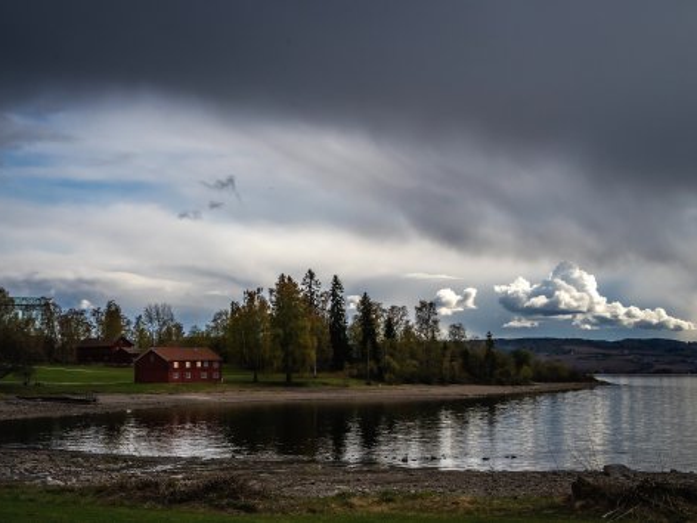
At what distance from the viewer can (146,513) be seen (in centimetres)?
2151

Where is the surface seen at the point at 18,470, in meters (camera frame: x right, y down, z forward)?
(-16.12, 10.22, 35.71)

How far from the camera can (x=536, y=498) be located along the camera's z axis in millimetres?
26941

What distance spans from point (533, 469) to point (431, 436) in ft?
57.0

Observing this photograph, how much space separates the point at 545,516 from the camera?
73.0 feet

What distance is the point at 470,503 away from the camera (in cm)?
2581

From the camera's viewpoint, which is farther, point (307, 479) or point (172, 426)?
point (172, 426)

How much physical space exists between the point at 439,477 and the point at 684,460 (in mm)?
22474

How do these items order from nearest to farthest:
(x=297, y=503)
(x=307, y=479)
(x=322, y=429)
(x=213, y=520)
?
1. (x=213, y=520)
2. (x=297, y=503)
3. (x=307, y=479)
4. (x=322, y=429)

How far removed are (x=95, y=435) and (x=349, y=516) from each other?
131ft

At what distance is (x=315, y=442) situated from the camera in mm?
54184

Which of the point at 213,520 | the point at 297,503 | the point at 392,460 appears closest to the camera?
the point at 213,520

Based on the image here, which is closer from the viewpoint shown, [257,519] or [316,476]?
[257,519]

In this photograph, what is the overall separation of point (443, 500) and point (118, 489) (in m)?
11.6

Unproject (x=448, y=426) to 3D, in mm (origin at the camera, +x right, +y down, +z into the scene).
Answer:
(9359, 15503, 69321)

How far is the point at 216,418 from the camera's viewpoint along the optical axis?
7144cm

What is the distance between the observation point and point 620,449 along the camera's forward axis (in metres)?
54.6

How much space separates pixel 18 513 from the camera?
65.6 ft

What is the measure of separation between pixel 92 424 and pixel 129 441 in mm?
12444

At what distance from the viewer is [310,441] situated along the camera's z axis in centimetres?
5499

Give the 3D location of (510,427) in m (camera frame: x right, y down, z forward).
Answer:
(15.16, 15.61, 69.28)

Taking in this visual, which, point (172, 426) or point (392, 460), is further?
point (172, 426)

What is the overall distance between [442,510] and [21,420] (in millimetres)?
53425
